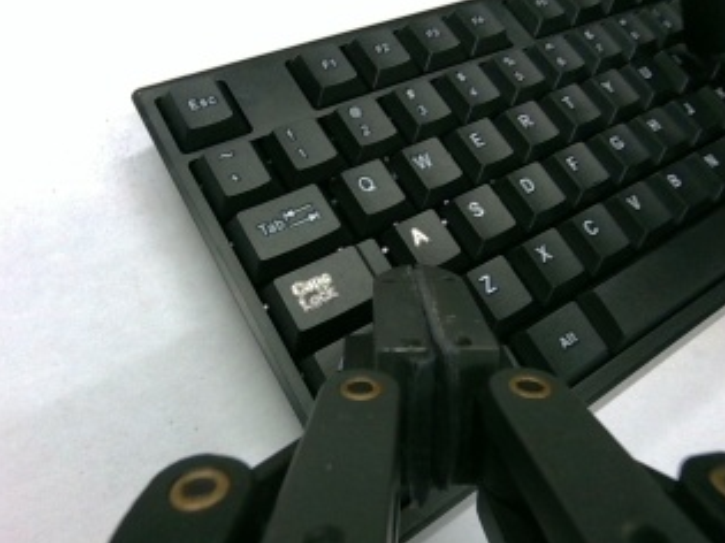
Which one is less deep in the scene, the surface at [31, 364] or the surface at [417, 44]? Answer in a sentence. -> Looking at the surface at [31, 364] and the surface at [417, 44], the camera sits closer to the surface at [31, 364].
Is the surface at [49, 442] nearer to the point the photo was taken from than the surface at [562, 189]? -> Yes
distance camera the surface at [528, 268]
Answer in a sentence. -> The scene depth at the surface at [528, 268] is 12.9cm.
the depth at the surface at [47, 343]? Answer in a sentence. -> The distance between the lens and the surface at [47, 343] is 11.8cm.
